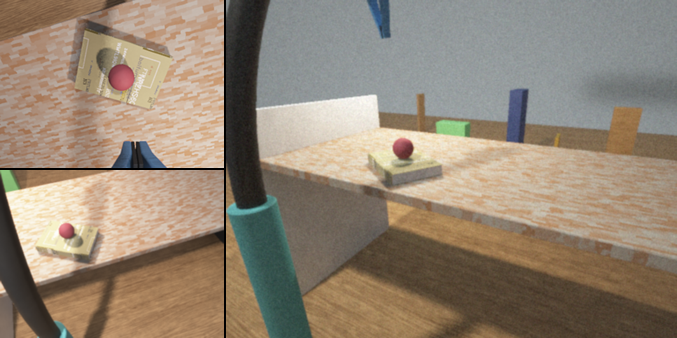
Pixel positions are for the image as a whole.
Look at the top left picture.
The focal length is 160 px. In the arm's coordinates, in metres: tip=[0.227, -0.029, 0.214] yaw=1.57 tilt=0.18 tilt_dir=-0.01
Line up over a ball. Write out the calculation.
Ball: at (121, 77)
Spot straight below the gripper: (127, 70)
Error right in the image ≈ -0.013 m
Error up in the image ≈ -0.013 m
Image right, in the arm's axes = (cos(yaw), sin(yaw)) = (cos(1.57), sin(1.57)) = (0.001, 1.000)
Image up, in the arm's axes = (-sin(yaw), cos(yaw)) = (-1.000, 0.001)
Move = error right × image right + error up × image up = -0.013 × (0.001, 1.000) + (-0.013) × (-1.000, 0.001) = (0.013, -0.013) m
New position = tip + move = (0.227, -0.029) + (0.013, -0.013) = (0.240, -0.042) m
Length of the move = √(0.013² + (-0.013)²) = 0.018 m
Lined up before moving (within 0.02 m)? 0.018 < 0.02, so yes
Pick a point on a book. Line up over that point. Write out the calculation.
Book: at (114, 53)
Spot straight below the gripper: (127, 70)
Error right in the image ≈ -0.032 m
Error up in the image ≈ 0.032 m
Image right, in the arm's axes = (cos(yaw), sin(yaw)) = (cos(1.57), sin(1.57)) = (0.001, 1.000)
Image up, in the arm's axes = (-sin(yaw), cos(yaw)) = (-1.000, 0.001)
Move = error right × image right + error up × image up = -0.032 × (0.001, 1.000) + 0.032 × (-1.000, 0.001) = (-0.032, -0.032) m
New position = tip + move = (0.227, -0.029) + (-0.032, -0.032) = (0.195, -0.061) m
Length of the move = √((-0.032)² + (-0.032)²) = 0.045 m
Lined up before moving (within 0.02 m)? 0.045 ≥ 0.02, so no
